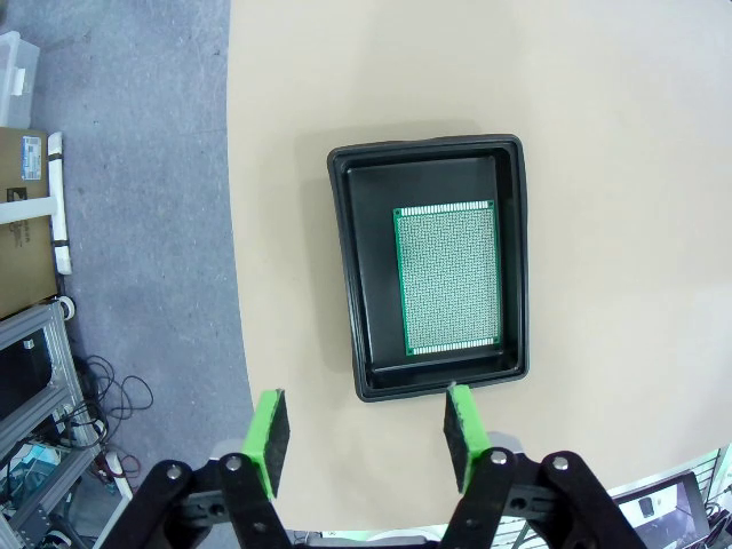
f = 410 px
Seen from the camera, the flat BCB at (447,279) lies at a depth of 319mm.
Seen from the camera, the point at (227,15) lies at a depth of 1008mm.
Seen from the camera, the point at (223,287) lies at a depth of 1210mm.
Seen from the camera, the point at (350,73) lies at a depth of 283mm.
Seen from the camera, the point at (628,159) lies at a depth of 303mm.
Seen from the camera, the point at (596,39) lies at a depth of 277mm.
